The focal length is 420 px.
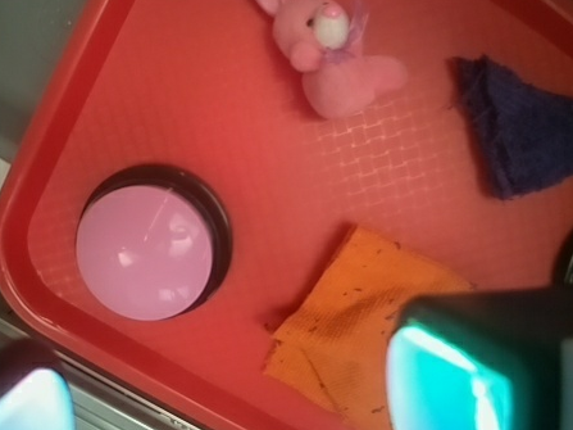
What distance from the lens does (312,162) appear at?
0.23 meters

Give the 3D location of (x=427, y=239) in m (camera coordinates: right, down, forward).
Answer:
(0.077, 0.013, 0.241)

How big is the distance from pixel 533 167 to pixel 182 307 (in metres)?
0.19

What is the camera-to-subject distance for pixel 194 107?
22.3cm

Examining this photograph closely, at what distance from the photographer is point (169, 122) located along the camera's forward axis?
8.80 inches

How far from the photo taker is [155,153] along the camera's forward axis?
226 mm

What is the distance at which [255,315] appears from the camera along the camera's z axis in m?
0.24

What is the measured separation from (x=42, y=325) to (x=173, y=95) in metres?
0.15

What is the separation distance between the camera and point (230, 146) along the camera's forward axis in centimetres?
22.7

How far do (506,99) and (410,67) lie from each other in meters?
0.05

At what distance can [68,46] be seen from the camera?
0.20 metres

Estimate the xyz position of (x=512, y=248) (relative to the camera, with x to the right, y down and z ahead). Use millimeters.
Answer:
(125, 18, 245)

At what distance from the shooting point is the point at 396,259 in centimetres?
22.4

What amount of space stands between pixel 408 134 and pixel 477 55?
0.05 meters

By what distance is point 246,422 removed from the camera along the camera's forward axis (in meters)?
0.25

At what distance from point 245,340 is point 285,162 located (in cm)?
10.6

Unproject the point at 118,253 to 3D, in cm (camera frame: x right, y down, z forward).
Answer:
(-8.2, 1.9, 20.0)

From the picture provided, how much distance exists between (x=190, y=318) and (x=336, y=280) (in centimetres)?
8.7

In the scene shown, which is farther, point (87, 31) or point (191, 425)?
point (191, 425)
